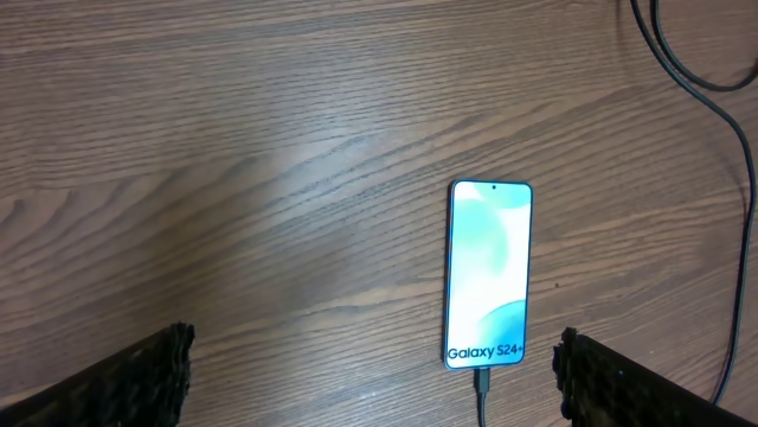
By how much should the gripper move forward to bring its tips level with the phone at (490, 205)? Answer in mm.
221
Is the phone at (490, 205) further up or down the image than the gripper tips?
up
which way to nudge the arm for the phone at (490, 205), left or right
right
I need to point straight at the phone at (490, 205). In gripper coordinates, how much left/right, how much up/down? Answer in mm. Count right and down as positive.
(93, 63)
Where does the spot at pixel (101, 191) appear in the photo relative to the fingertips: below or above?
above
